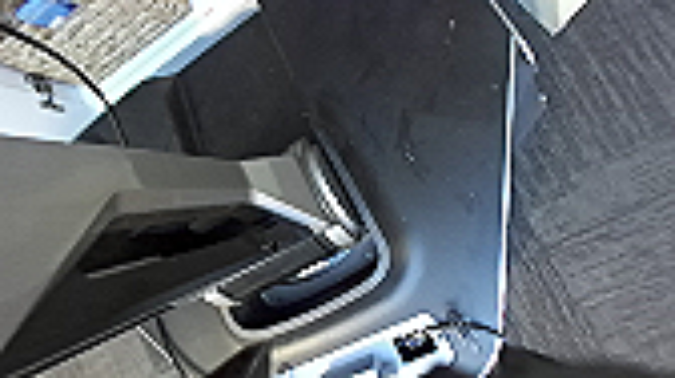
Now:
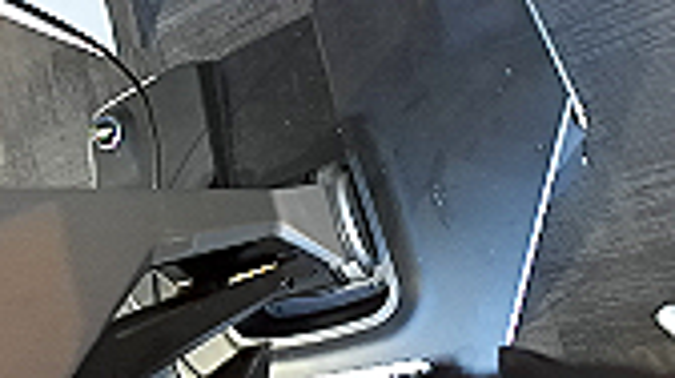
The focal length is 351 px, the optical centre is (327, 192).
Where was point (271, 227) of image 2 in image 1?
[244, 194]
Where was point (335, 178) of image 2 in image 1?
[305, 151]
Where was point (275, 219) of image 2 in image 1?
[247, 187]
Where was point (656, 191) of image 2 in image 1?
[622, 123]
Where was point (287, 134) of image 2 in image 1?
[255, 127]
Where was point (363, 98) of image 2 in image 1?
[322, 76]
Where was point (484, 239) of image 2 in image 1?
[460, 184]
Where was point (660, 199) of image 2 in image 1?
[627, 130]
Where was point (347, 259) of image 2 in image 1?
[329, 223]
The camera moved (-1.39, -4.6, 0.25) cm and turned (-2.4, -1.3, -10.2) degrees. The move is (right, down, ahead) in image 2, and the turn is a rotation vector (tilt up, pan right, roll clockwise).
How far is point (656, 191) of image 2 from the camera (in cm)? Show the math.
In image 1: (622, 123)
Lens distortion: small
Without the rotation = (622, 123) rotated by (2.4, 1.3, 10.2) degrees = (647, 162)
Parallax in y = 162 - 191 = -29 px
Pixels from centre = 162 - 192 = -30 px
Depth = (focal length * move down - pixels from centre * move ahead) / parallax = (351 * (-4.6) - (-30) * 0.25) / (-29) = (-1614.6 - (-7.5)) / (-29) = -1607.1 / (-29) = 55.4 cm
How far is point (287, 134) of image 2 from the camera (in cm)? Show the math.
In image 1: (255, 127)
Lens distortion: small
Without the rotation = (255, 127) rotated by (2.4, 1.3, 10.2) degrees = (277, 101)
Parallax in y = 101 - 134 = -33 px
Pixels from centre = 101 - 192 = -91 px
Depth = (focal length * move down - pixels from centre * move ahead) / parallax = (351 * (-4.6) - (-91) * 0.25) / (-33) = (-1614.6 - (-22.75)) / (-33) = -1591.85 / (-33) = 48.2 cm
